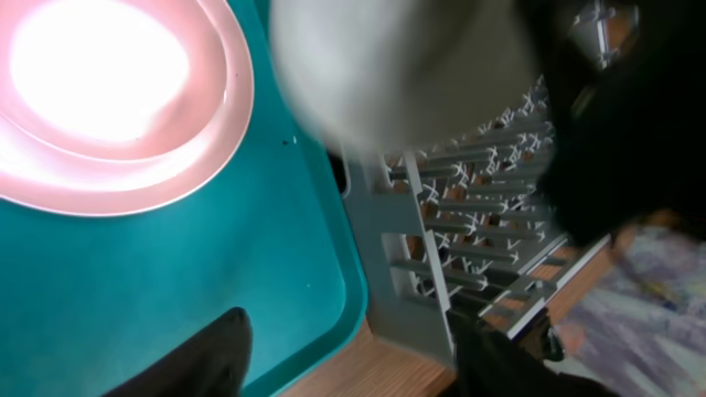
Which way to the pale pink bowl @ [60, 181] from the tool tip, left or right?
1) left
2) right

1)

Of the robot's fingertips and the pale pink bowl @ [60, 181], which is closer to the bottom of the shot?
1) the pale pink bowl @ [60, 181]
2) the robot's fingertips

2)

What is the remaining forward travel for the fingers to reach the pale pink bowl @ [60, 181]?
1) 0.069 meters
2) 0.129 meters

2)

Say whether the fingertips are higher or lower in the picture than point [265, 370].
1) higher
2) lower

1)

